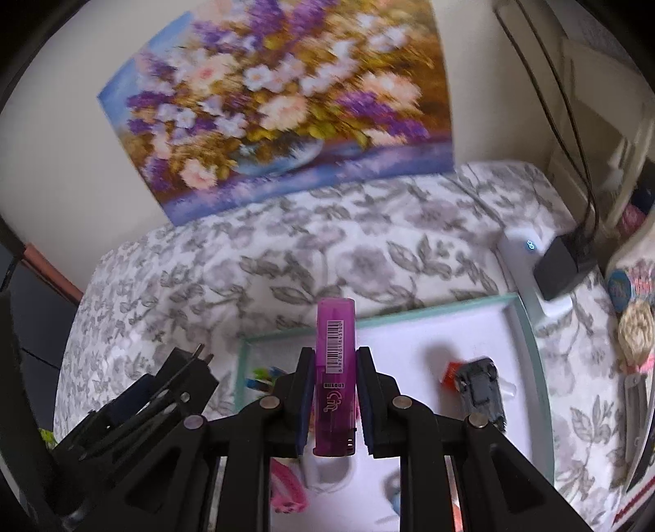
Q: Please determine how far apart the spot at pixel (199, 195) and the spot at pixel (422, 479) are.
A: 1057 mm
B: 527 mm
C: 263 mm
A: B: 527 mm
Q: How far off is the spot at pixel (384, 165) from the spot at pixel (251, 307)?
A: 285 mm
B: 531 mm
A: A: 285 mm
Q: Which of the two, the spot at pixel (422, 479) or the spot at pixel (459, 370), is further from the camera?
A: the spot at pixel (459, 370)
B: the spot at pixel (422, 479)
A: A: the spot at pixel (459, 370)
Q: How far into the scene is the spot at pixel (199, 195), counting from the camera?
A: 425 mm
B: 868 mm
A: A: 425 mm
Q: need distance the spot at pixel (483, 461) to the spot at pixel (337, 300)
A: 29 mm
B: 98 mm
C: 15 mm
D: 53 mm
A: B: 98 mm
